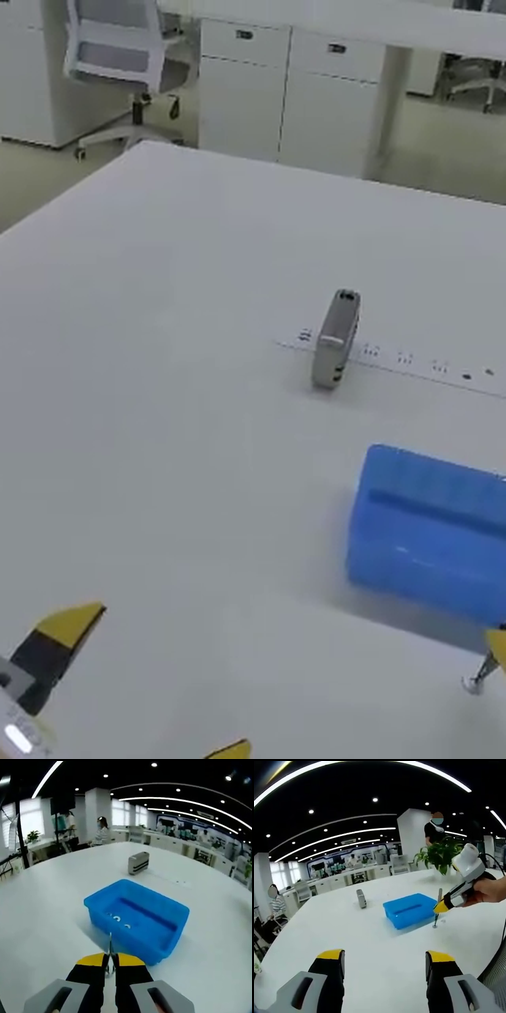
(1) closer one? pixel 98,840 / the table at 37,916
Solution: The table at 37,916.
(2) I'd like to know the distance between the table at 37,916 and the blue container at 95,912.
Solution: Approx. 6.5 inches.
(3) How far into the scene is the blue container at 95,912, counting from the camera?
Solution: Approx. 7.3 inches.
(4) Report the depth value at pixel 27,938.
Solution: Approx. 6.0 inches.
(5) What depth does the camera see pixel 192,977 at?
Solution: Approx. 4.9 inches.
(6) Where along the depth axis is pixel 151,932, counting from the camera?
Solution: Approx. 8.2 inches.
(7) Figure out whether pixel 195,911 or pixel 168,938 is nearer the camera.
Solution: Pixel 168,938.
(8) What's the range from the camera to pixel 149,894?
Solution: Approx. 9.6 inches.
